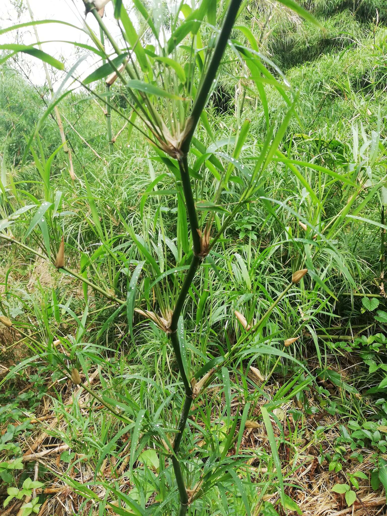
**Question:** Of the narrow green leaf near (274, 452) and the long lance-shaped leaf near (132, 297), which one is farther from the camera?
**Answer:** the narrow green leaf

**Question:** Distance of the curled dry leaf near (157, 319) from the lens?
**Answer:** 0.615 metres

**Question:** Could you work out the distance between the curled dry leaf near (157, 319) and the narrow green leaf near (274, 452)?
**Answer:** 0.363 metres

**Question:** What's the distance between the long lance-shaped leaf near (132, 297) and the dried brown leaf sheath near (60, 255)?
**Answer:** 0.177 metres

**Question:** What is the distance between the camera and the dried brown leaf sheath near (60, 255)?
**Answer:** 0.702 metres

